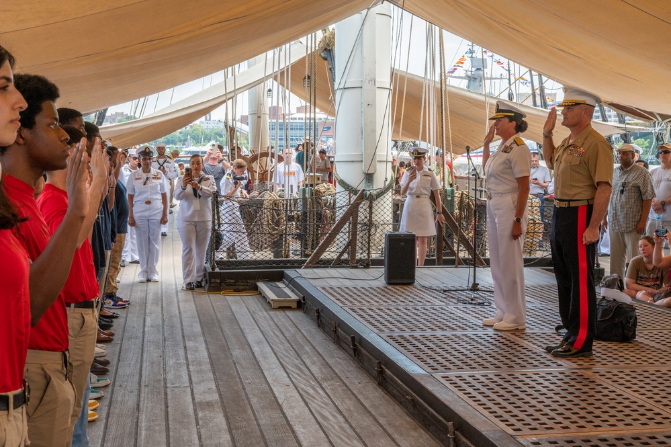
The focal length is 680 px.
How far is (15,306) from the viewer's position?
1.25 m

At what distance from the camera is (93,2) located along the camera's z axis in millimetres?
2811

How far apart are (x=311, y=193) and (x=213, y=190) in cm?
160

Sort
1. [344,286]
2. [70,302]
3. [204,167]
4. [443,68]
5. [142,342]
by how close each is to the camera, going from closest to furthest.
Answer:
[70,302] < [142,342] < [344,286] < [443,68] < [204,167]

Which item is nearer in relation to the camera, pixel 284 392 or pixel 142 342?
pixel 284 392

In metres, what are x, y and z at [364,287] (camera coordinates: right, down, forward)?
(0.26, 0.58, 6.16)

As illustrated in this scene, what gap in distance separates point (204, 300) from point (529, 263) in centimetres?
372

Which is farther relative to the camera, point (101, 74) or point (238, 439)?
point (101, 74)

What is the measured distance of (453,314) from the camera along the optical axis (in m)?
5.00

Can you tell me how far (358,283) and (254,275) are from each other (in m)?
1.31

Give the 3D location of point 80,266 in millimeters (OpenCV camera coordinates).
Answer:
(-868, 147, 2328)

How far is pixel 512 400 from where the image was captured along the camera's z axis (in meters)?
3.08

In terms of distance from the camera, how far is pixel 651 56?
3857 millimetres

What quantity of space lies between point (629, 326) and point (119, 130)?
9523 mm

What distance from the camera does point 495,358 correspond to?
12.5 feet

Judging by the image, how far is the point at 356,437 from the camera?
309cm

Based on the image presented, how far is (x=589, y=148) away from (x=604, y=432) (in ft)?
5.48

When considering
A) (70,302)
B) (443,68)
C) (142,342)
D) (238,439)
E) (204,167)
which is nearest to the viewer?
(70,302)

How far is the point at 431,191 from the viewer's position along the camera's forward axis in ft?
24.2

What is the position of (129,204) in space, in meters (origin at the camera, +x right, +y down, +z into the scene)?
(-2.23, -0.20, 7.39)

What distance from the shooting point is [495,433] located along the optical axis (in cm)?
263

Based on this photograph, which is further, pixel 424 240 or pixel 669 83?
pixel 424 240

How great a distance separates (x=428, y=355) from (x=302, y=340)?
4.42ft
